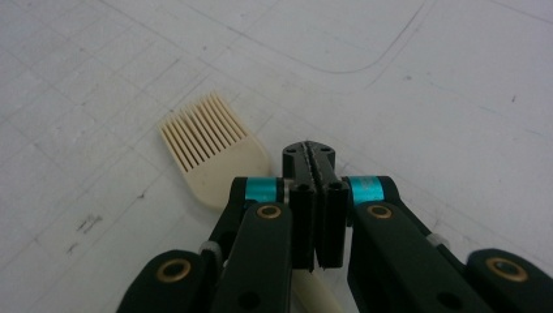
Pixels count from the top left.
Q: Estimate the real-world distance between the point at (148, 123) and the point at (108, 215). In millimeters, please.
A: 43mm
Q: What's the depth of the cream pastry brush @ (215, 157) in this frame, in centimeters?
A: 11.8cm
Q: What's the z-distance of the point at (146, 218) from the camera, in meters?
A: 0.108m
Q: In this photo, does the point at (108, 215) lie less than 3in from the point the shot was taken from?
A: no
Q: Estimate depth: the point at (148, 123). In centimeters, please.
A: 12.7cm
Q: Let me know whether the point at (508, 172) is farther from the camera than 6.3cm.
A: yes
